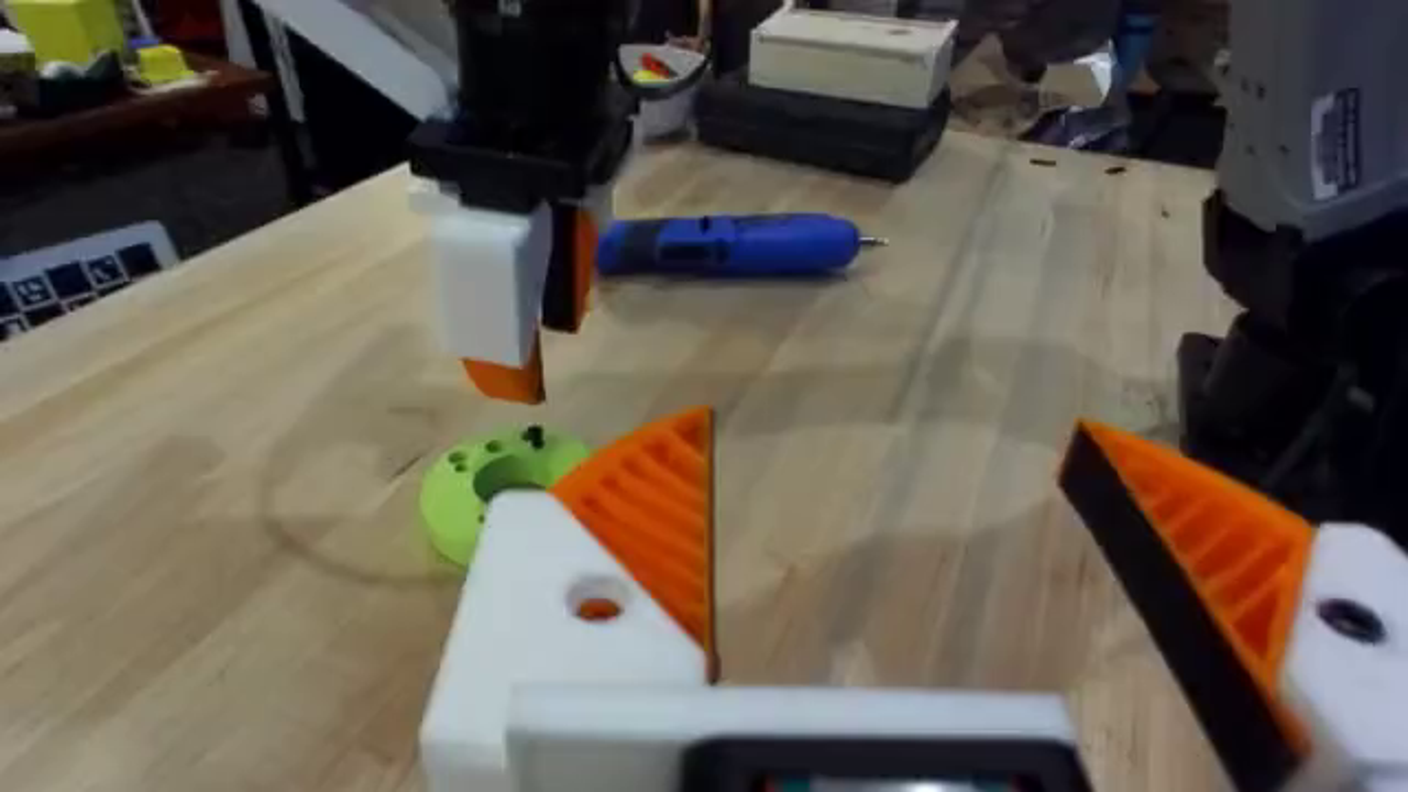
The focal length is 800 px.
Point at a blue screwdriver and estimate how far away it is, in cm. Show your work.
Location: (720, 245)
Opposite edges: (742, 216), (742, 276)
Apparent size = 276 − 216 = 60 px
Actual size ≈ 4.4 cm
Distance from the camera = focal length × actual size / apparent size = 800 × 4.4 / 60 = 58.7 cm
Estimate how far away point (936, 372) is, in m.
0.52
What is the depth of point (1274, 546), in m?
0.17
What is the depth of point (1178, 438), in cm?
47.2
